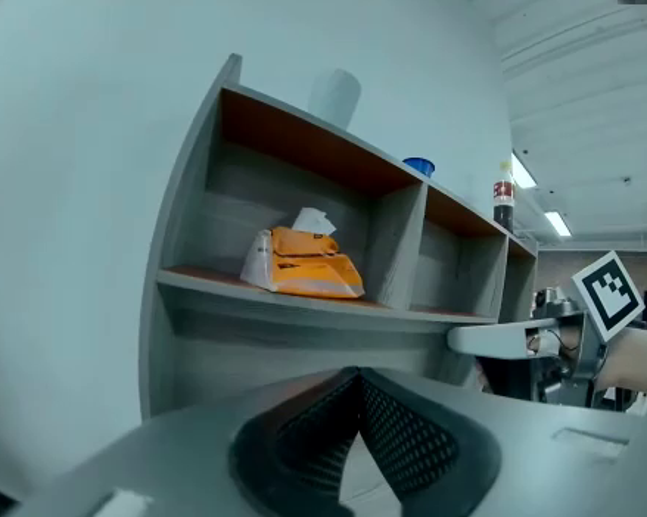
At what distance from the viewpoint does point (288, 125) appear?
0.262 metres

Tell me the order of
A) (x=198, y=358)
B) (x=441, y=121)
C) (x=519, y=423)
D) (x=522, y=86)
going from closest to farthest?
(x=519, y=423)
(x=198, y=358)
(x=441, y=121)
(x=522, y=86)

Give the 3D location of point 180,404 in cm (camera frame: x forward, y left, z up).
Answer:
(29.5, 23.7, -22.9)

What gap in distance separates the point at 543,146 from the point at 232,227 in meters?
3.082

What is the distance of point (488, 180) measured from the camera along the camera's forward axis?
0.614m

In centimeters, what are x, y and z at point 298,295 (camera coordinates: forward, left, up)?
(25.4, 2.9, -4.2)

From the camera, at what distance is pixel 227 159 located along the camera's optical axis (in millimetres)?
332

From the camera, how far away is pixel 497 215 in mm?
498

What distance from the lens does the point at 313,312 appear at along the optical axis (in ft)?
1.254

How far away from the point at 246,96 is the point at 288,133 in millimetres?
76

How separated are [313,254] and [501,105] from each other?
3.807 ft

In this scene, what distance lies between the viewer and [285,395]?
0.244 ft

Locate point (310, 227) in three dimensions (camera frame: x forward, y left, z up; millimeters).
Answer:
(317, 19, 44)

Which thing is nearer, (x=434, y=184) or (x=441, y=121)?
(x=434, y=184)

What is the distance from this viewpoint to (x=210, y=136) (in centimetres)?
24.7

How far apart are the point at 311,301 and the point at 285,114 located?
0.222 metres

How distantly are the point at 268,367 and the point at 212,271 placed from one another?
0.185 meters

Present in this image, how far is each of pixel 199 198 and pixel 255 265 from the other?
0.151 meters

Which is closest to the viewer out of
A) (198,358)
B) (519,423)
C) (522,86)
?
(519,423)

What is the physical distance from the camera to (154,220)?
0.988ft

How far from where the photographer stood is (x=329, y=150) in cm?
30.2

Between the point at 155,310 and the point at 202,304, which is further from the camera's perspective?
the point at 202,304

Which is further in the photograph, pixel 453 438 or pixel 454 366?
pixel 454 366
